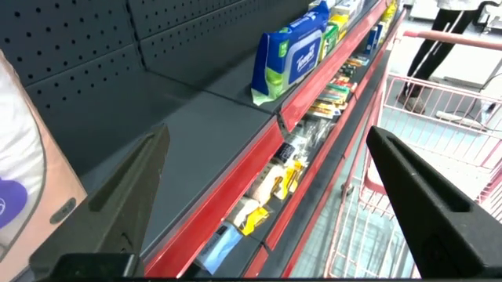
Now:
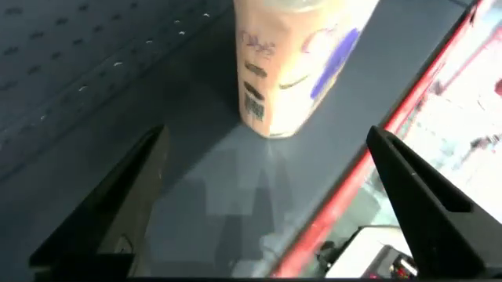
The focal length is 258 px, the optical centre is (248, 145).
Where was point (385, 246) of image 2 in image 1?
out of view
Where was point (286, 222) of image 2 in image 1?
out of view
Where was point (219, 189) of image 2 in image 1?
out of view
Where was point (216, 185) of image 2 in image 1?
out of view
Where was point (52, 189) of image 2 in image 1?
out of view
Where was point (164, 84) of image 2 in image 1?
out of view
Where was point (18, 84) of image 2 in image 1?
out of view
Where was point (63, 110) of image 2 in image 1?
out of view
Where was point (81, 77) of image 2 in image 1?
out of view
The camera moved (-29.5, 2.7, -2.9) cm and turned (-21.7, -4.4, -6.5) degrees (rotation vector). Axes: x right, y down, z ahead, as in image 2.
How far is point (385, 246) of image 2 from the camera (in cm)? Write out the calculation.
In image 1: out of view, so can't triangulate
Depth ≈ 30.9 cm
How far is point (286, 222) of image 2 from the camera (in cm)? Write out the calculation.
In image 1: out of view, so can't triangulate
Depth ≈ 27.5 cm
